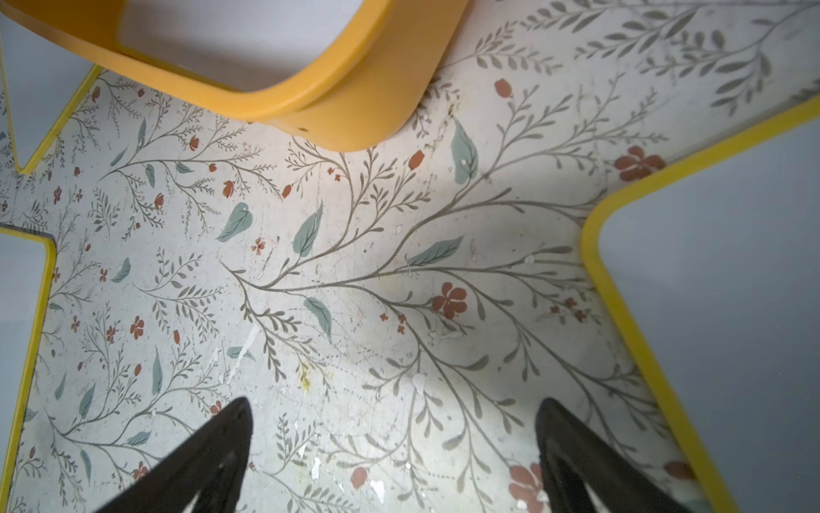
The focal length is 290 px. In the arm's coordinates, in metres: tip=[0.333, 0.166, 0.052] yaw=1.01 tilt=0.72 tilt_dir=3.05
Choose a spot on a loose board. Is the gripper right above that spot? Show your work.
Loose board: at (719, 289)
Spot straight below the gripper: (432, 383)
Gap right in the picture ≈ 0.104 m
Gap up in the picture ≈ 0.041 m
Picture right, in the arm's axes = (cos(yaw), sin(yaw)) = (cos(1.01), sin(1.01)) = (0.532, 0.847)
Picture up, in the arm's axes = (-sin(yaw), cos(yaw)) = (-0.847, 0.532)
Move = gap right × picture right + gap up × picture up = 0.104 × (0.532, 0.847) + 0.041 × (-0.847, 0.532) = (0.021, 0.110) m
New position = tip + move = (0.333, 0.166) + (0.021, 0.110) = (0.354, 0.276) m
Length of the move = √(0.021² + 0.110²) = 0.112 m
Lined up (within 0.02 m)? 0.112 ≥ 0.02, so no
